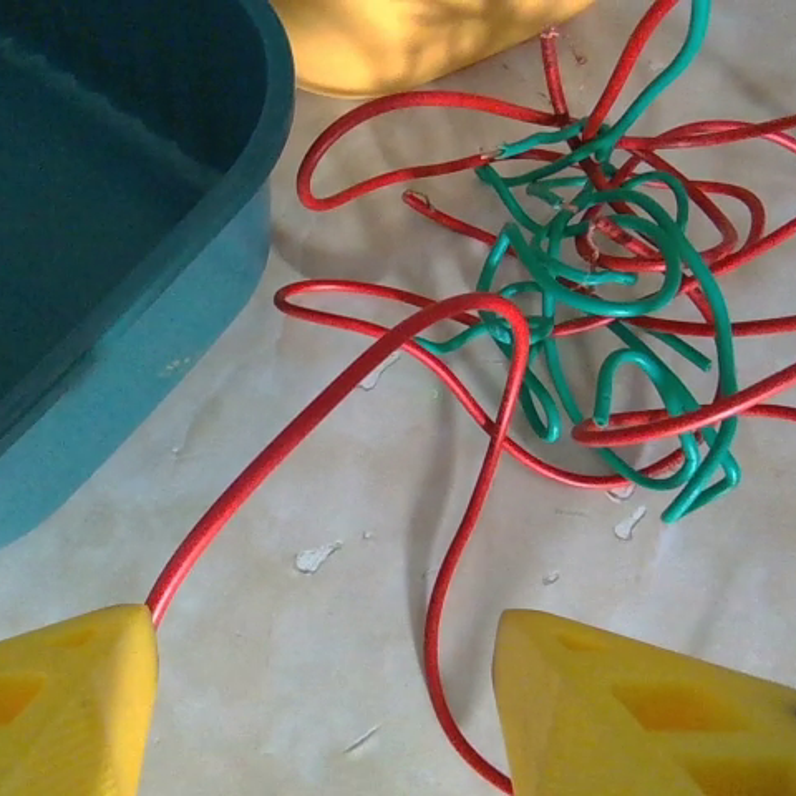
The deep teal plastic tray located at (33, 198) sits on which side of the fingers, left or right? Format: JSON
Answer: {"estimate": "left"}
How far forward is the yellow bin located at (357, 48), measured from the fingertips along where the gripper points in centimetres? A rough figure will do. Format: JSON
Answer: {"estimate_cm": 14}
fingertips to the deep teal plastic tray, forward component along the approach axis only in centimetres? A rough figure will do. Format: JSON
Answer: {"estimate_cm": 14}
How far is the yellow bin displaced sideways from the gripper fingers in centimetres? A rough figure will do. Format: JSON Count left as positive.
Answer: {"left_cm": -1}
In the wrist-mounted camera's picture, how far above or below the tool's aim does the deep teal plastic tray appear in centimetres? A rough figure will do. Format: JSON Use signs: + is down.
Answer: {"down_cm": -4}
